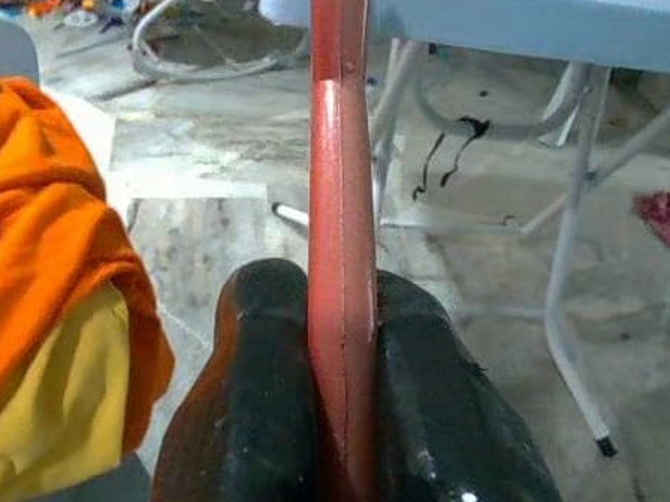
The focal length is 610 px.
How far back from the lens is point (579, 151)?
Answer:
982 millimetres.
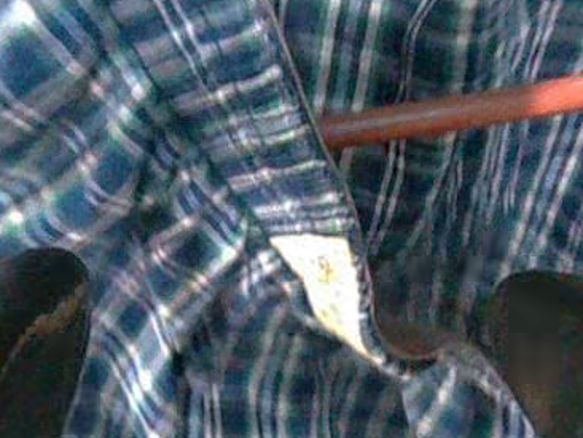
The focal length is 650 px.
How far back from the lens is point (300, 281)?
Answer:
146 millimetres.
